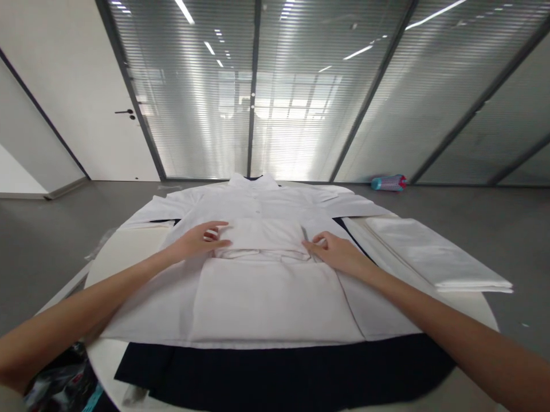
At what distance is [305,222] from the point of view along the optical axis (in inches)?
20.81

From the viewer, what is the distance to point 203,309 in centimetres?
25.3

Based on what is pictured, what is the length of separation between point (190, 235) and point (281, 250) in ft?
0.631

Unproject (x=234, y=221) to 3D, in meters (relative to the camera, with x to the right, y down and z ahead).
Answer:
(-0.101, 0.050, 0.443)

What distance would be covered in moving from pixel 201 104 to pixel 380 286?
431.0 cm

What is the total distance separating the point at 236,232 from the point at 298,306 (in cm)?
20.8

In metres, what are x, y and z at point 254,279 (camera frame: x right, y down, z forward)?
(-0.037, 0.170, 0.314)

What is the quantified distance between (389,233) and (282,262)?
28.8 cm

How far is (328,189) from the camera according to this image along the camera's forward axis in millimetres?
694

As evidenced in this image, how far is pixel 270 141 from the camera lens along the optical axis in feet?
14.278

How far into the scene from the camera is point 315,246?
387 mm

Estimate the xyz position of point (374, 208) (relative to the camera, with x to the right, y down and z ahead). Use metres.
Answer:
(0.311, 0.012, 0.640)

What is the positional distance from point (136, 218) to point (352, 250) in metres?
0.534

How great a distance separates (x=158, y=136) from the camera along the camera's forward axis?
2670 mm

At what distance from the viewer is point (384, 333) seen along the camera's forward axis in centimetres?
29.5

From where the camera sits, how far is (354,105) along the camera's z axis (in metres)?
3.453

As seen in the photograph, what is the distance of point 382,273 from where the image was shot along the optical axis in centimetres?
31.0

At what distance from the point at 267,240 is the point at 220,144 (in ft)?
16.310
